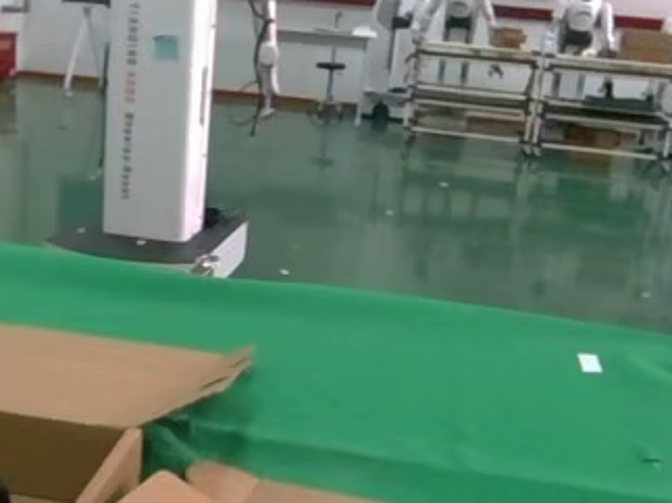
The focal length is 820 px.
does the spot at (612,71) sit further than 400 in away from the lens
Nope.

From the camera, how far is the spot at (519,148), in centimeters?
Somewhere near 591.7 cm.

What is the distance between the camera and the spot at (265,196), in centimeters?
424.6 cm, roughly.

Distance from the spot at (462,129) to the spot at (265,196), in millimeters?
Roughly 2336 mm in a straight line.

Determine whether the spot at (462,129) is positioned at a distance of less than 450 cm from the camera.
Nope.

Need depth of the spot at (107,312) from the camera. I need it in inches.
28.6 in from the camera.

